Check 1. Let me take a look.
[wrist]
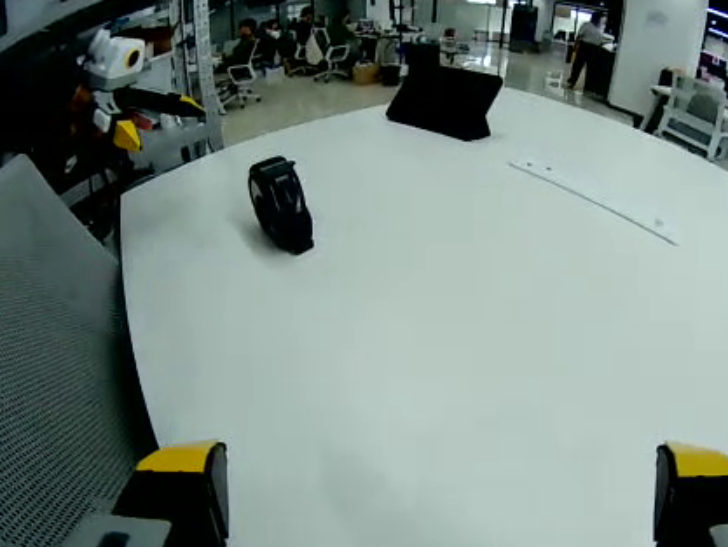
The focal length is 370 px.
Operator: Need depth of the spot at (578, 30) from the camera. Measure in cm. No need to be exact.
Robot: 431
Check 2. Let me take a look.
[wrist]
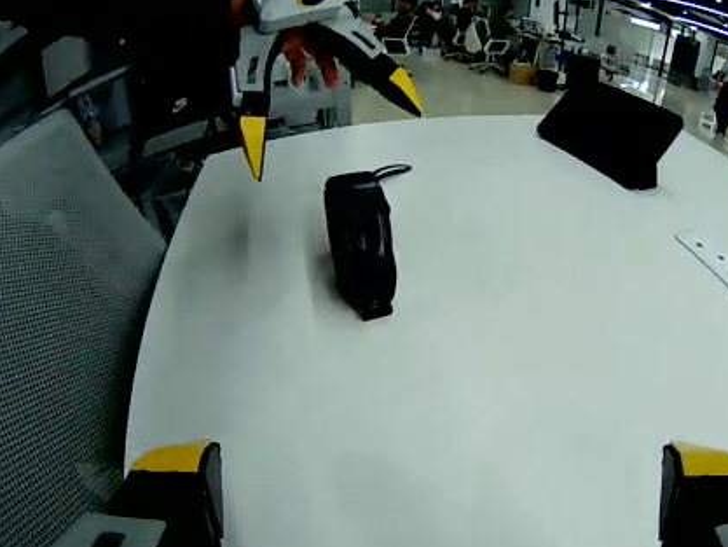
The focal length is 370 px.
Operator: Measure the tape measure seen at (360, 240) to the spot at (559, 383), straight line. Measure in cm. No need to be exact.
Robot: 17
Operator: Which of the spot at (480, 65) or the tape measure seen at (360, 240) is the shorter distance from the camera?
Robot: tape measure seen at (360, 240)
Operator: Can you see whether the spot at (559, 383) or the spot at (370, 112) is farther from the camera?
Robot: spot at (370, 112)
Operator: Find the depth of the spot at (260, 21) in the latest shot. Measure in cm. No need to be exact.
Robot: 23
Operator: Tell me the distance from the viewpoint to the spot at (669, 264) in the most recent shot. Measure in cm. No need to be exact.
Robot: 29
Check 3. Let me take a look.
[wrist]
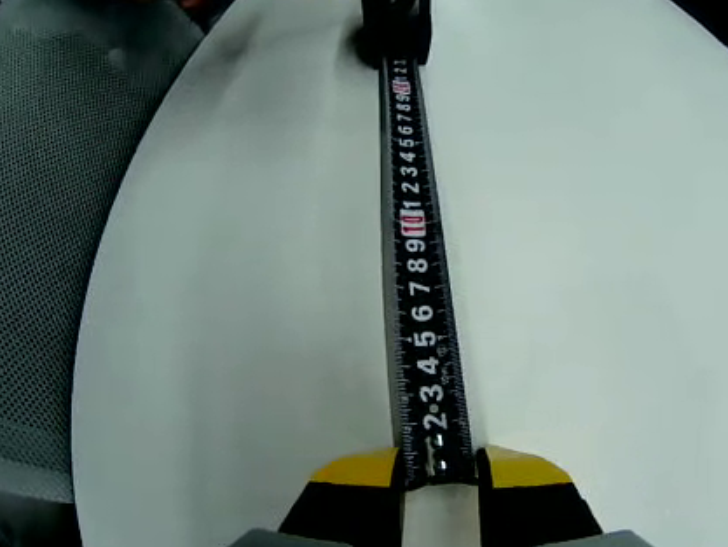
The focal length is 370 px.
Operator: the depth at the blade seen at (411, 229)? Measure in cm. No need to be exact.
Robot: 15
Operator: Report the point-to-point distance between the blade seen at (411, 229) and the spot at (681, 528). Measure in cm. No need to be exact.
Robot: 18
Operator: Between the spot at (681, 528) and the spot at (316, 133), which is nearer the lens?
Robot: spot at (681, 528)
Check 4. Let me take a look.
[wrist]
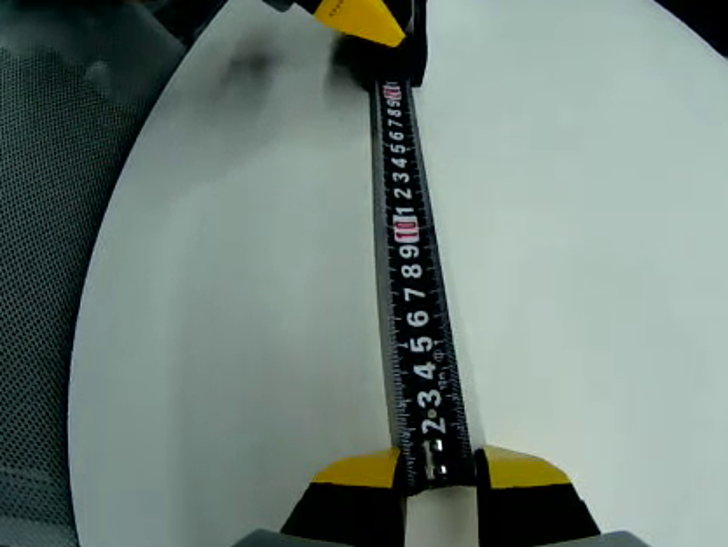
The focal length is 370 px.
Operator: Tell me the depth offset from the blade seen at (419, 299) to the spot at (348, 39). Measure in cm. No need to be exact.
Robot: 12
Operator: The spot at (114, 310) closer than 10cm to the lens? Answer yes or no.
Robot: No.
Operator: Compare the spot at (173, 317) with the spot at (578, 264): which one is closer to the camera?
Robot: spot at (578, 264)
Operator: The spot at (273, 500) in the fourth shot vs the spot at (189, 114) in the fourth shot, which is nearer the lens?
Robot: spot at (273, 500) in the fourth shot
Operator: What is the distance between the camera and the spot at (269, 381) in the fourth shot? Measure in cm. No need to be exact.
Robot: 15
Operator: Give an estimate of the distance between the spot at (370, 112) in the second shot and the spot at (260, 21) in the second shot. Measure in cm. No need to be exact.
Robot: 325
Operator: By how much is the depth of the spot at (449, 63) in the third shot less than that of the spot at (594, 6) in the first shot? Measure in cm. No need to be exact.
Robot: 388
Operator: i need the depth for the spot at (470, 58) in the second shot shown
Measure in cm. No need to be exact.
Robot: 455
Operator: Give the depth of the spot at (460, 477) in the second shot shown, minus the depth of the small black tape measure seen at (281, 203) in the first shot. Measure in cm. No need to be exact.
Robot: -19
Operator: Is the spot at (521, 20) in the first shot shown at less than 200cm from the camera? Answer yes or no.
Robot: No.
